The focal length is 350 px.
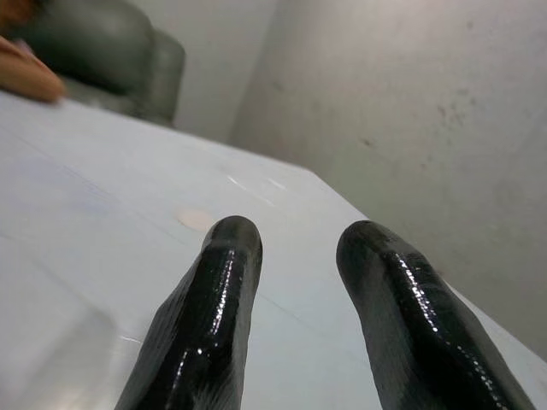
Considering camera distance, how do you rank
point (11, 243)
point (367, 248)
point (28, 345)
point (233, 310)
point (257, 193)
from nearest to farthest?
point (233, 310) < point (367, 248) < point (28, 345) < point (11, 243) < point (257, 193)

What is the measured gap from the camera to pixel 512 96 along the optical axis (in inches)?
30.55

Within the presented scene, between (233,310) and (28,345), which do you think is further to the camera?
(28,345)

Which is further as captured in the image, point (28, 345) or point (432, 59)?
point (432, 59)

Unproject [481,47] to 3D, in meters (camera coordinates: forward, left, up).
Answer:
(0.816, -0.474, 0.367)

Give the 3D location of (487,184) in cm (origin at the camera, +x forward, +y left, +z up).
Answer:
(77.8, -46.5, 4.2)

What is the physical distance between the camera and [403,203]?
2.874ft

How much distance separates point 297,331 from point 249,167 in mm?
436

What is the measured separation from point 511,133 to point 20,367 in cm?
91.1

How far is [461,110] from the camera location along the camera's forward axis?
82.1cm

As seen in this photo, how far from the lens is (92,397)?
14.7 cm

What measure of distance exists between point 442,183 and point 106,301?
0.796 meters

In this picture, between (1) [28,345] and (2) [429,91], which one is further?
(2) [429,91]

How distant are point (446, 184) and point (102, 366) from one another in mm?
818

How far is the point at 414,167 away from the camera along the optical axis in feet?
2.867

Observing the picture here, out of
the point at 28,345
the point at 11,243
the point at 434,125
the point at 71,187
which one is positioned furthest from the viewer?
the point at 434,125

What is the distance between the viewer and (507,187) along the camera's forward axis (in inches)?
30.10

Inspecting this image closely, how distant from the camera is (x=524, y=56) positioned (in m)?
0.773

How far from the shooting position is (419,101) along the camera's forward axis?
0.901 m

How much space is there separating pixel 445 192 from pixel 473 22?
417mm

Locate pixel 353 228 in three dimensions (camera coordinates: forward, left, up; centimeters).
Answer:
(10.0, -2.1, -0.7)

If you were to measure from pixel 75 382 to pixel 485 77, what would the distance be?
93.8 centimetres

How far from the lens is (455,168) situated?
0.809 metres
